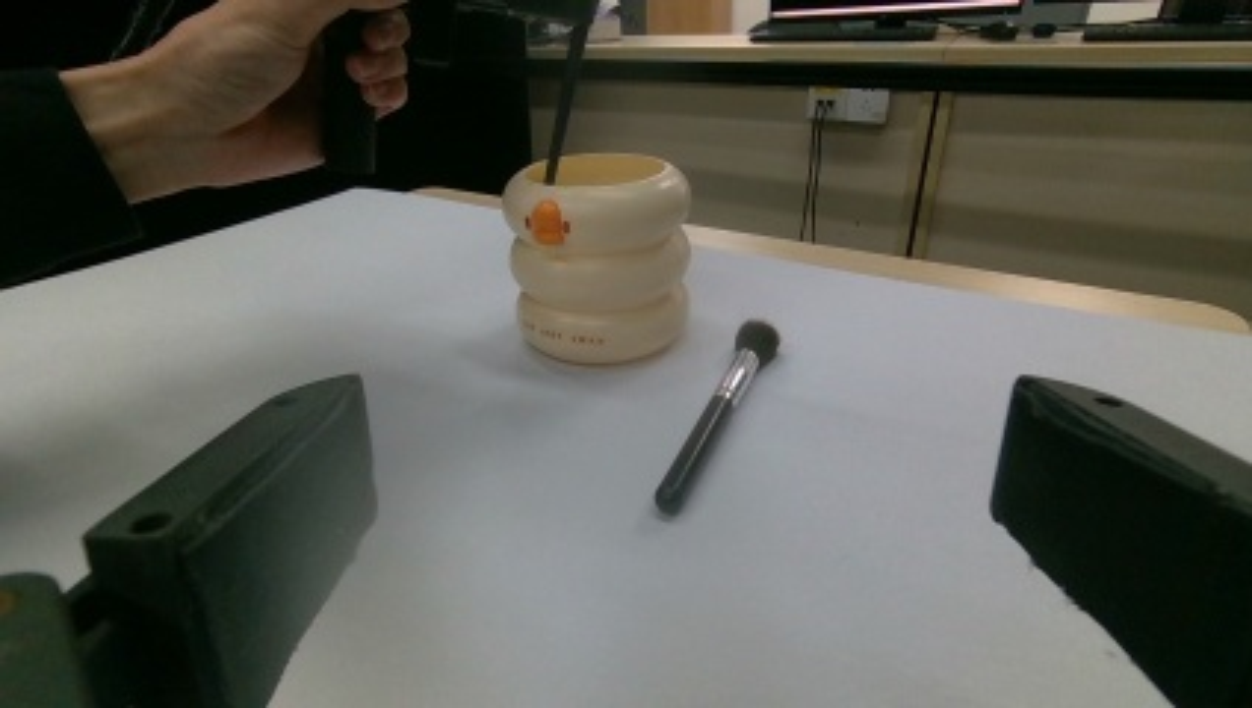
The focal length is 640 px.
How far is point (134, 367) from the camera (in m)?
0.38
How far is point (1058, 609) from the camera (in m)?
0.21
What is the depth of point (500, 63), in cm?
135.4
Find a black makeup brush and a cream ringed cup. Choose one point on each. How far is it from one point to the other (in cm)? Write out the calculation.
Black makeup brush: at (716, 411), depth ≈ 29.9 cm
Cream ringed cup: at (597, 266), depth ≈ 32.7 cm
Offset in the image plane ≈ 9.0 cm
Depth offset = 32.7 - 29.9 = 2.8 cm
Straight-line distance = √(offset in the image plane² + depth offset²) = √(9.0² + 2.8²) = 9.4 cm
